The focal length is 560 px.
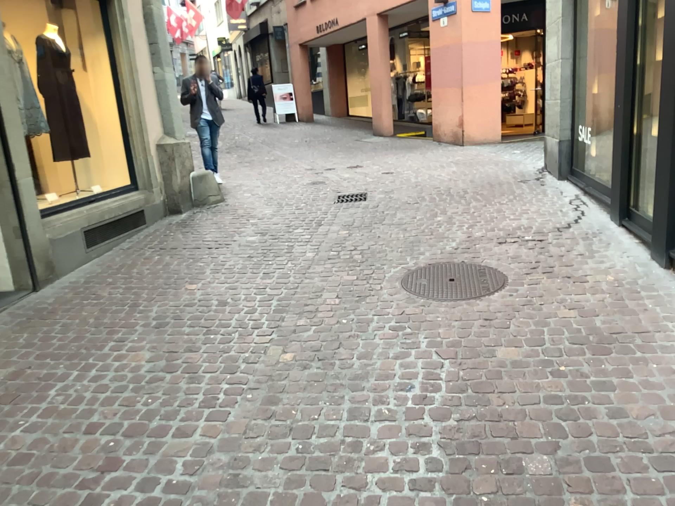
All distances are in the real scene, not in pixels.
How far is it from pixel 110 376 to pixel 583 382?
2.32 meters

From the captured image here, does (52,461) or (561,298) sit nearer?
(52,461)

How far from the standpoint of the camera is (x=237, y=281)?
4176mm

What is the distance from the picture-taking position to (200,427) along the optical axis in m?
2.47

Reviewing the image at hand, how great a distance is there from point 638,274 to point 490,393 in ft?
5.61

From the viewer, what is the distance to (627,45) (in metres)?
4.26

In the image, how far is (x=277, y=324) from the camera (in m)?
3.42

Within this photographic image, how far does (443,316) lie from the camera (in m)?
3.28

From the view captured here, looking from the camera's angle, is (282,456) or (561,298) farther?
(561,298)

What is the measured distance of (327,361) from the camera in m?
2.91

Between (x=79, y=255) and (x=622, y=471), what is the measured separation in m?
4.27

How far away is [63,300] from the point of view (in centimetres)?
404

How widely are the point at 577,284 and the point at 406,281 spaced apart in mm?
1092

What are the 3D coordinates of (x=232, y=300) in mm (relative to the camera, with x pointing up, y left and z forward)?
(-324, 685, 3838)

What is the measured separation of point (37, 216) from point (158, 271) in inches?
39.1

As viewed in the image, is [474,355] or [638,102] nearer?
[474,355]

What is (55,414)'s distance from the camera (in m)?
2.65

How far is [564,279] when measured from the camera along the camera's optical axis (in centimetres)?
358

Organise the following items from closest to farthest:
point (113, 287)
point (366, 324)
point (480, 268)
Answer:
point (366, 324) < point (480, 268) < point (113, 287)

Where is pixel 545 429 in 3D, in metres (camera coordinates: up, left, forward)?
(-0.69, -0.83, 2.18)

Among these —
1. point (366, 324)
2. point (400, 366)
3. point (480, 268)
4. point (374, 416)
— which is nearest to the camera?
point (374, 416)

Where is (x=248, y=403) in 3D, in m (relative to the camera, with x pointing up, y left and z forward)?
(-0.70, 0.39, 2.61)

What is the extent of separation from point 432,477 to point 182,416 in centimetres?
119
